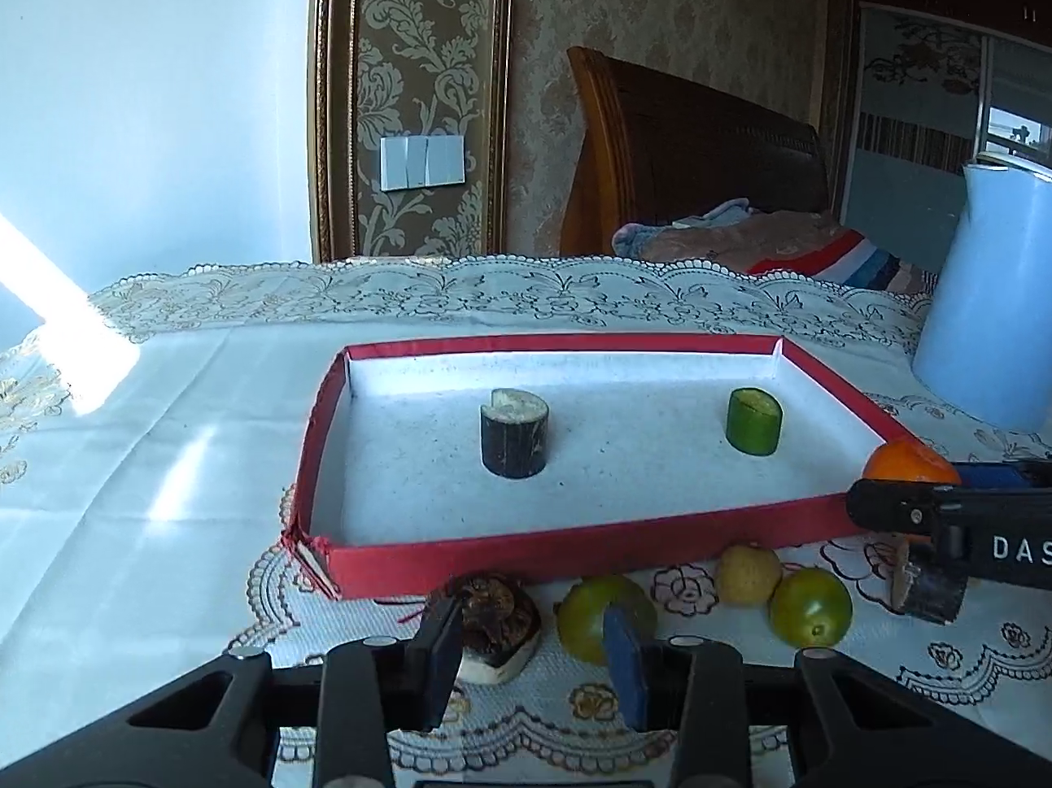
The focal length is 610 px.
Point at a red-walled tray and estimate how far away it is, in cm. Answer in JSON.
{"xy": [582, 548], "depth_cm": 22.8}
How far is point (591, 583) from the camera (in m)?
0.212
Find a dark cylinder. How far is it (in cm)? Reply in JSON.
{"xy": [514, 442], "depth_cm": 29.3}
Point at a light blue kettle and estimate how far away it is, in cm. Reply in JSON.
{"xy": [1009, 300], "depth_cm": 37.6}
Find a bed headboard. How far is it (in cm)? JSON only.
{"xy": [696, 162], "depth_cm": 142.3}
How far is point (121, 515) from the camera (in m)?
0.256
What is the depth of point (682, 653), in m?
0.102
